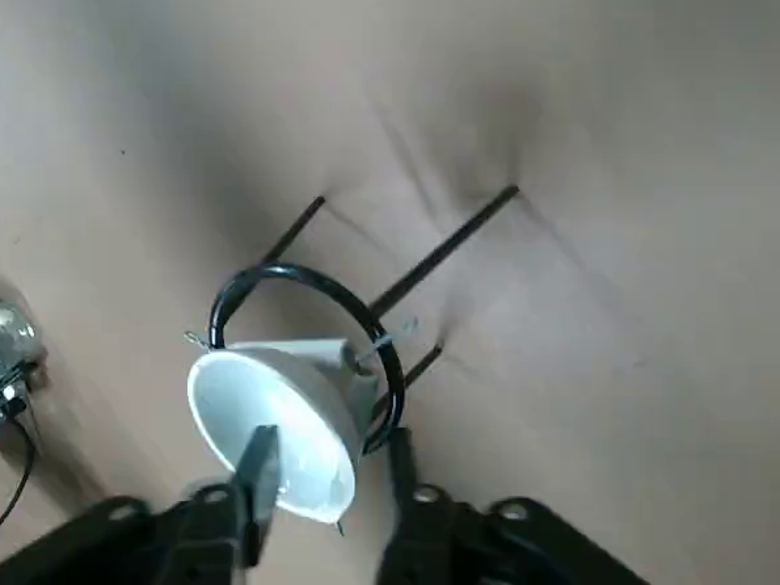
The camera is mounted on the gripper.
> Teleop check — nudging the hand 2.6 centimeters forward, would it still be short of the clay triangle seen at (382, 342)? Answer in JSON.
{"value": false}
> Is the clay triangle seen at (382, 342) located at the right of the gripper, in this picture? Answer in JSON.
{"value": true}
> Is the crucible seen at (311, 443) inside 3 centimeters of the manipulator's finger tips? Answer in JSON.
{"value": true}
